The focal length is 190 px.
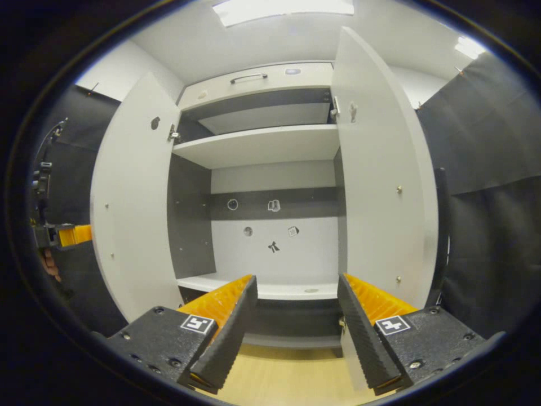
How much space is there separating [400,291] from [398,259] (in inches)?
1.39

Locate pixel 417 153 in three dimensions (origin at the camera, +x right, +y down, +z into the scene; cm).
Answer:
(10.6, -4.3, 9.5)

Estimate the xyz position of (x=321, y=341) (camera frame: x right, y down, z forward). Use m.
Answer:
(0.139, 0.503, 0.394)

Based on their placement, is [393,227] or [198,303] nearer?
[198,303]

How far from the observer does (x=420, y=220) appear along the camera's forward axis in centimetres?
9.8

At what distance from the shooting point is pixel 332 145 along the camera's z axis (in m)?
0.441

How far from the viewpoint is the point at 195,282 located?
43.6 centimetres

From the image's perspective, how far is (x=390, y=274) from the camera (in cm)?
13.7

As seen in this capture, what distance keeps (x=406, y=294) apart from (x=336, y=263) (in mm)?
483

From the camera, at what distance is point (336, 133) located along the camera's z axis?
36.8cm

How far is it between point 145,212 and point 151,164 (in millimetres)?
137

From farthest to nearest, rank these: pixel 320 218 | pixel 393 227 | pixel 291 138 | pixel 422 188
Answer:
pixel 320 218
pixel 291 138
pixel 393 227
pixel 422 188

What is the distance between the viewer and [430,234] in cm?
8.9

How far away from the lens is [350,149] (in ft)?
0.903

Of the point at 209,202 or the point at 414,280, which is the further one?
the point at 209,202

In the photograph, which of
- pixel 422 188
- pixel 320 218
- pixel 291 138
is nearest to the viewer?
pixel 422 188

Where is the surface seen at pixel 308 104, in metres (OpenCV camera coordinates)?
(0.099, -0.330, 0.447)

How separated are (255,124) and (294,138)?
0.806 ft

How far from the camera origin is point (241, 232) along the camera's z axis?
63.6 centimetres

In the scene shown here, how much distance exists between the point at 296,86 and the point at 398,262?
47.5 centimetres

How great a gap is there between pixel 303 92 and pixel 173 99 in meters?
0.408

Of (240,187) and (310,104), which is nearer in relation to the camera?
(310,104)

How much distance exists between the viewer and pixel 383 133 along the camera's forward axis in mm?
145
